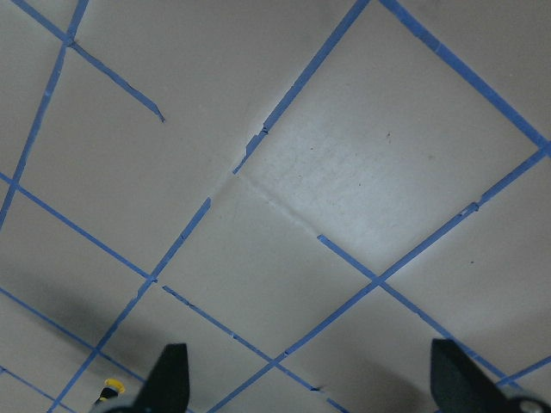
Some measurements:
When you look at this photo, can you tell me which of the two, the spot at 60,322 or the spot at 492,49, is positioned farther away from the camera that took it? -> The spot at 60,322.
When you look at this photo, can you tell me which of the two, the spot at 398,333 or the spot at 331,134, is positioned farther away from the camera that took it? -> The spot at 398,333.
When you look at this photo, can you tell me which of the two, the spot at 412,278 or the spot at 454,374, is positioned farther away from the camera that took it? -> The spot at 412,278.
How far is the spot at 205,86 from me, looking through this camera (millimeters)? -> 455 millimetres.
